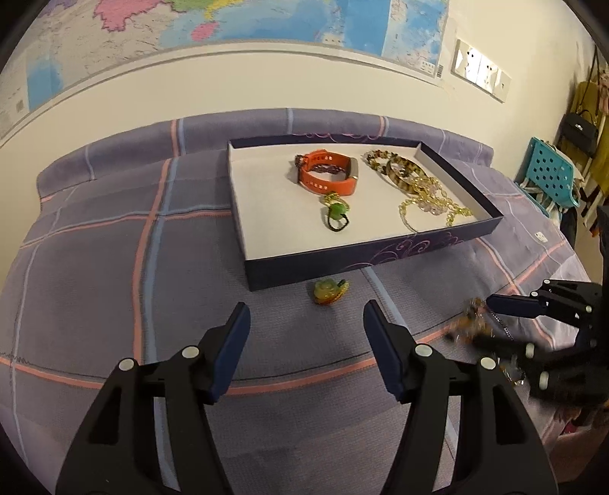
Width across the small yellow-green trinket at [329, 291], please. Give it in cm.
About 2.4 centimeters across.
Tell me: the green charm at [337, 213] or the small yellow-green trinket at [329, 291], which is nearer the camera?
Pretty sure it's the small yellow-green trinket.
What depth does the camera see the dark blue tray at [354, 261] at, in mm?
It's 161 millimeters away.
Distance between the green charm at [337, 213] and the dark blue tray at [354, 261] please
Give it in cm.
Around 5.7 centimeters.
